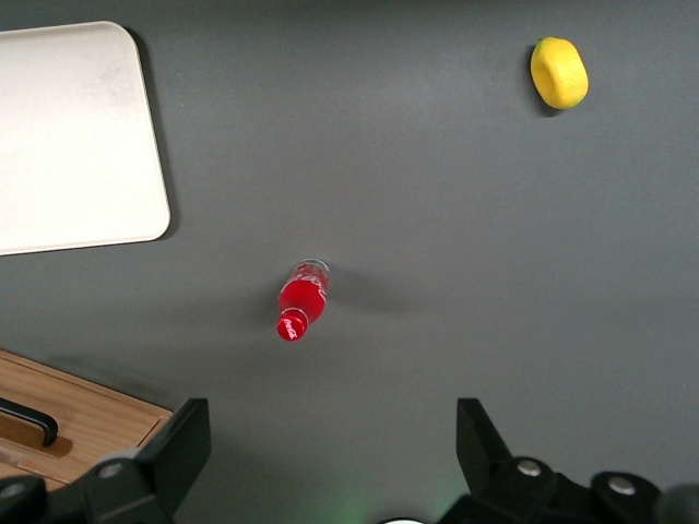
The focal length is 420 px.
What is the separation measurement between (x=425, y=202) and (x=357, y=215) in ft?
0.303

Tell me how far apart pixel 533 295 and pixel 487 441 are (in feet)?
1.743

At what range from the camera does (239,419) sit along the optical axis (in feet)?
2.091

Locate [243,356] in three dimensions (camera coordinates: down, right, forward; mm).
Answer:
(137, -163, 613)

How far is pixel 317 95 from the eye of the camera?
21.02 inches

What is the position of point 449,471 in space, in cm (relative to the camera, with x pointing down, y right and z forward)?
(32.8, 14.9, 65.7)

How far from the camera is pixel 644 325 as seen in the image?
606mm

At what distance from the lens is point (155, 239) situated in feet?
1.887

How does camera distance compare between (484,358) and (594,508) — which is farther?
(484,358)

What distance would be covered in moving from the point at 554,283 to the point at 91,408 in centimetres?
67.3

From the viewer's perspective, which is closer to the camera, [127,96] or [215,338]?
[127,96]

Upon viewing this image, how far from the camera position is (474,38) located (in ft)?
1.702

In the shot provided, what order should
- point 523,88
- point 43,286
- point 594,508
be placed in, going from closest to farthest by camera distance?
1. point 594,508
2. point 523,88
3. point 43,286

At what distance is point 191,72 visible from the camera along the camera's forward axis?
0.528m

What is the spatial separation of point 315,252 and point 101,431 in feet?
1.214

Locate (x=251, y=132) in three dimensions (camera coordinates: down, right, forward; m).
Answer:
(-0.169, -0.133, 0.544)

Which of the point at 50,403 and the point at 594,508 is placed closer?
the point at 594,508

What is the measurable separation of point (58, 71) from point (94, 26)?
0.242 ft

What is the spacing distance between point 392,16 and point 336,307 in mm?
382

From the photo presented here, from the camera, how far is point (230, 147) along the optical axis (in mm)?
548

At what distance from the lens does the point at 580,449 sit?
25.57 inches

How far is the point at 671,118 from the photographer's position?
542 mm

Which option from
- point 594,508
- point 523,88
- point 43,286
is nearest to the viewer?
point 594,508
